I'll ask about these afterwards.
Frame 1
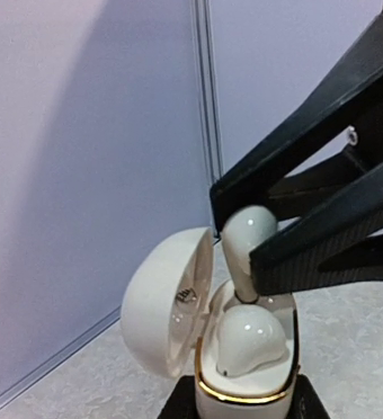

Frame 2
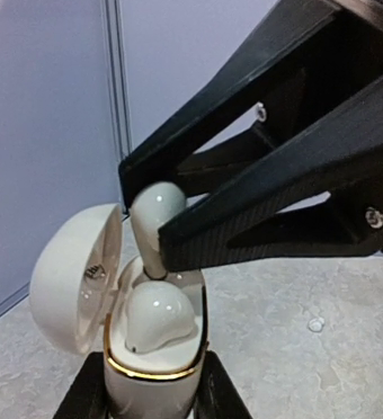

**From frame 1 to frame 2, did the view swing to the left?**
No.

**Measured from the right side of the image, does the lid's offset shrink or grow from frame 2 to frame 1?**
Shrink.

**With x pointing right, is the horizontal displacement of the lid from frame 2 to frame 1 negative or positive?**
Positive.

